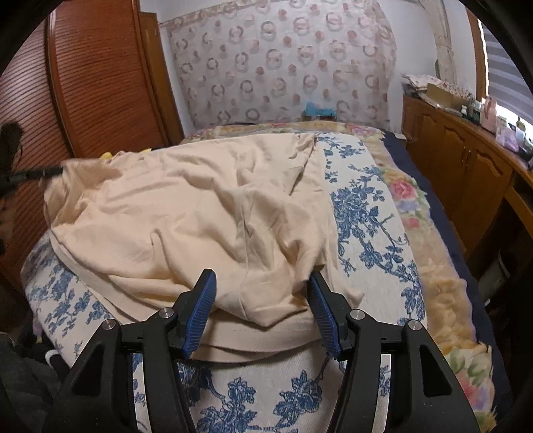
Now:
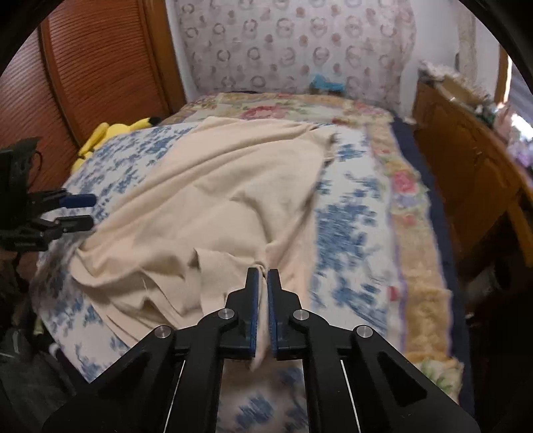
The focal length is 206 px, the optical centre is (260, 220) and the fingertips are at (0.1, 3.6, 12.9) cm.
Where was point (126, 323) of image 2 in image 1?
[136, 311]
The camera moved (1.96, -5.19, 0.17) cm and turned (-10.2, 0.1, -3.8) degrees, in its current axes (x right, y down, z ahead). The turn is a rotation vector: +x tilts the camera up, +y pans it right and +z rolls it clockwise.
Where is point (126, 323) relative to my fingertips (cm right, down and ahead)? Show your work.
In image 1: (136, 311)
Lens distortion: too large to triangulate
Depth by eye ≈ 13.7 cm
Right of the camera ≈ -12.0 cm
Down from the camera ≈ 9.2 cm
From the fingertips = (right, down, depth) - fingertips = (-12.0, 9.2, 13.7) - (0.1, 3.6, 12.9) = (-12.1, 5.6, 0.8) cm
Between the fingers? no
